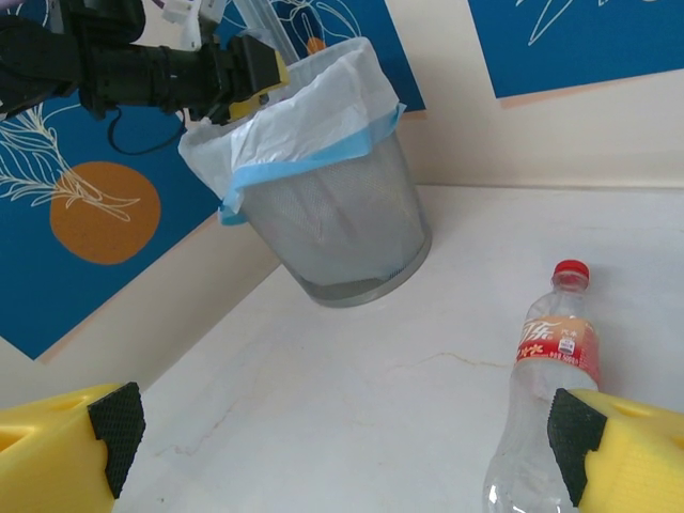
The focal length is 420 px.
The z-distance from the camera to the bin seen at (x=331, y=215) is 487 mm.
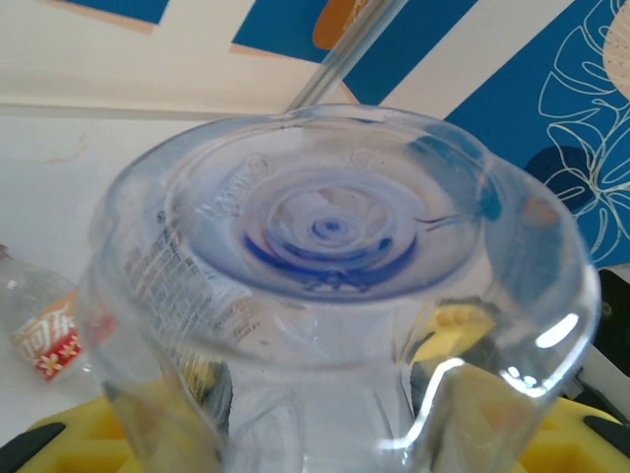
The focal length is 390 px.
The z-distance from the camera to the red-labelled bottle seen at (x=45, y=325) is 285 mm.
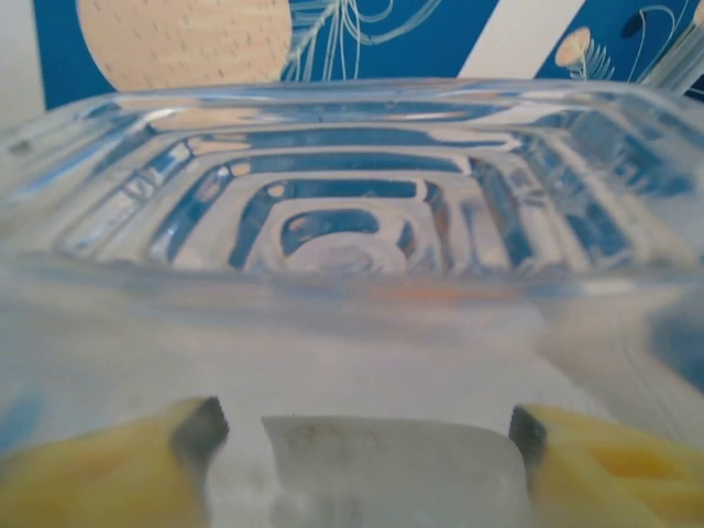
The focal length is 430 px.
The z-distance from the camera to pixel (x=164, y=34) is 362 mm.
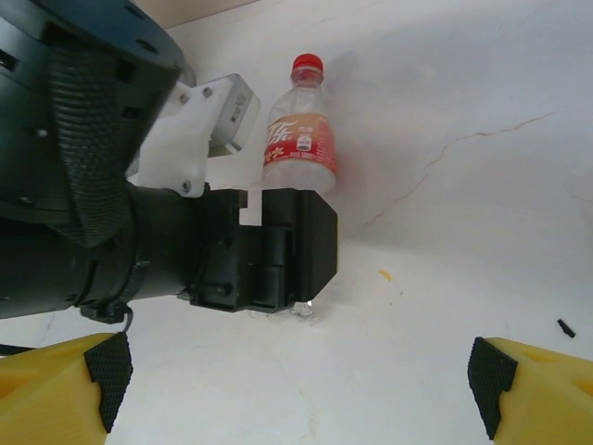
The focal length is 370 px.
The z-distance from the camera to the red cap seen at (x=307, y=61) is 340 mm.
